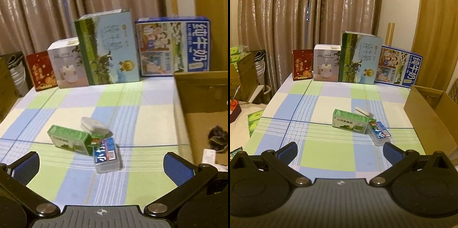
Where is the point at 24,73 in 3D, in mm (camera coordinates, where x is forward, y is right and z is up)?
(1605, -830, 377)

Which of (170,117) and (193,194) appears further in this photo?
(170,117)

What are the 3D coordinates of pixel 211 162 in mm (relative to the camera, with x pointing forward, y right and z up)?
(329, 192, -95)

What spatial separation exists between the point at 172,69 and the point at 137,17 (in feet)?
3.13

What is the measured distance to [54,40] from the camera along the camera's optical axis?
159.6 centimetres

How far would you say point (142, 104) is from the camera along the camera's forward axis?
0.60 metres

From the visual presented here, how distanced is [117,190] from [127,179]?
3.3cm

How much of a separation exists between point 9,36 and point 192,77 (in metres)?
1.81

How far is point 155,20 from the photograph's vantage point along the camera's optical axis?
605 millimetres

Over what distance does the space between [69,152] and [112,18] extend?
448mm

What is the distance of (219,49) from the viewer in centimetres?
70.2

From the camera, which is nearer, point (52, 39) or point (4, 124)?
point (4, 124)

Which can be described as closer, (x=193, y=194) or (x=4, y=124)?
(x=193, y=194)

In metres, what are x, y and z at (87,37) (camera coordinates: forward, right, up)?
(0.630, -0.092, 0.272)

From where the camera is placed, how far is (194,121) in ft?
1.60

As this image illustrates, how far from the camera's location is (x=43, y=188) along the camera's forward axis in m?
0.39

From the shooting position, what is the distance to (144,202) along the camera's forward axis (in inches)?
13.14

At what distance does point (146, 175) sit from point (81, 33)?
1.669 feet

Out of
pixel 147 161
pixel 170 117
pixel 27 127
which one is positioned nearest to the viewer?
pixel 147 161

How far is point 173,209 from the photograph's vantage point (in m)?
0.06

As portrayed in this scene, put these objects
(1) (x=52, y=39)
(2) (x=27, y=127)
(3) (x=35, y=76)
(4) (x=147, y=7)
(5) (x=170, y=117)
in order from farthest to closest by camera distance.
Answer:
(1) (x=52, y=39), (4) (x=147, y=7), (3) (x=35, y=76), (2) (x=27, y=127), (5) (x=170, y=117)

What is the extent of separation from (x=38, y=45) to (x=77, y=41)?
1.14 m

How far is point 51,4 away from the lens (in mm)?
1359
